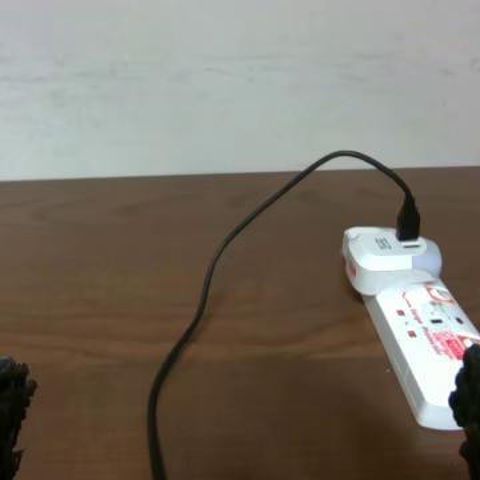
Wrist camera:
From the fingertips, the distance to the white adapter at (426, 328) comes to 0.255 m.
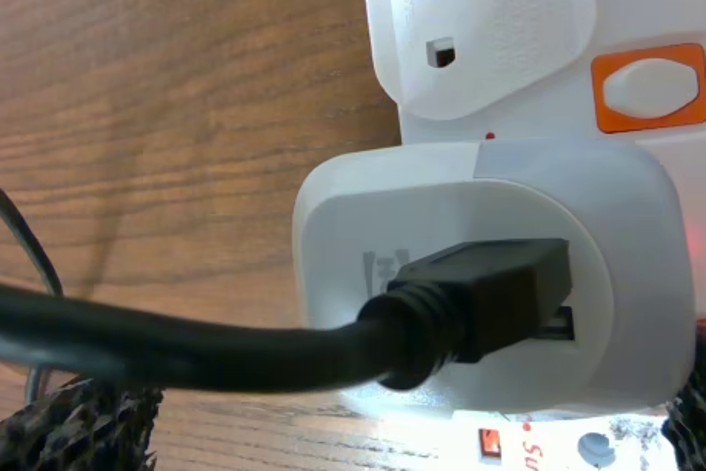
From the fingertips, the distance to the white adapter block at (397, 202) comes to 0.036 m.
